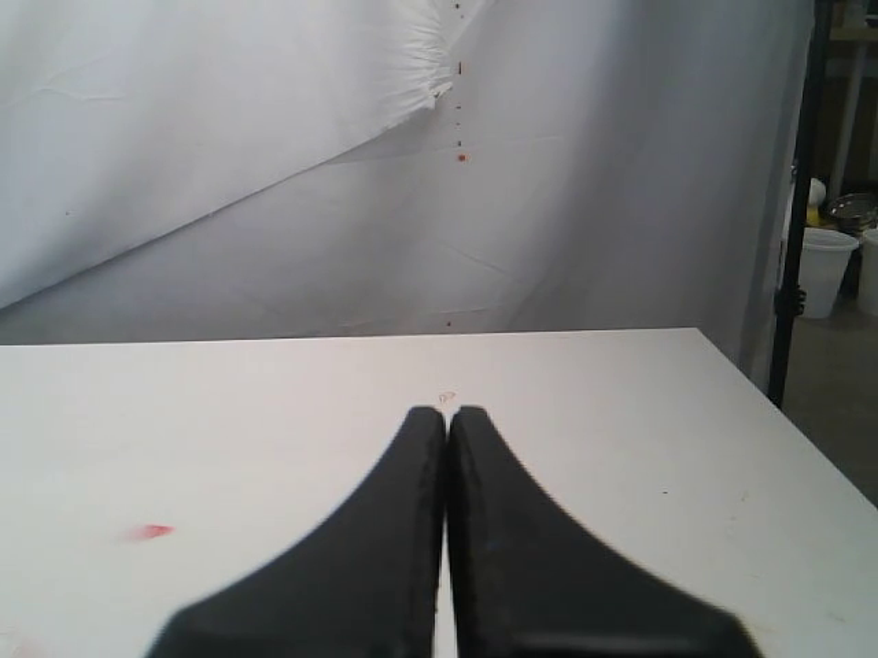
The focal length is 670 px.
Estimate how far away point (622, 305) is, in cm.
109.4
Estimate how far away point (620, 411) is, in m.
0.593
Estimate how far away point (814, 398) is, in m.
2.142
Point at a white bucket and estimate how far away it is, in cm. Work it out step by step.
Pixel: (827, 250)
Edge pixels: (818, 316), (832, 231)
Span in the image = sqrt((832 - 818)**2 + (316 - 231)**2) = 86 px
Real span ~ 35.0 cm
Depth = focal length * real span / span in the image = 670 * 35.0 / 86 = 272.7 cm
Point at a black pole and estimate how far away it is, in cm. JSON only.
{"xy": [788, 300], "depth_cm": 102.2}
